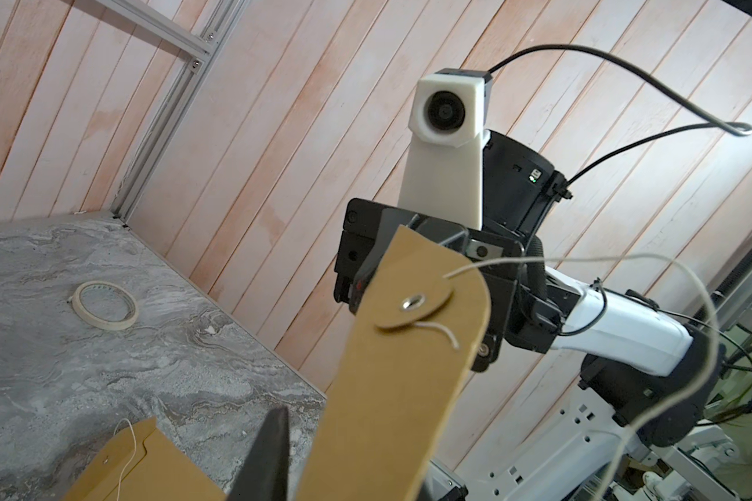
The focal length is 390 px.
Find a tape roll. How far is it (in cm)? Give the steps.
Location: (88, 316)
Edges: (75, 290), (135, 321)
Size in pixels = sqrt((135 - 75)^2 + (321 - 290)^2) = 68 px
Real size ≈ 9.4 cm
Distance from the camera = focal length * real size / size in pixels = 390 * 9.4 / 68 = 53.9 cm
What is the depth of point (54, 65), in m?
0.560
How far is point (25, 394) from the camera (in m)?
0.414
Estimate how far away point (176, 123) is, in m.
0.813
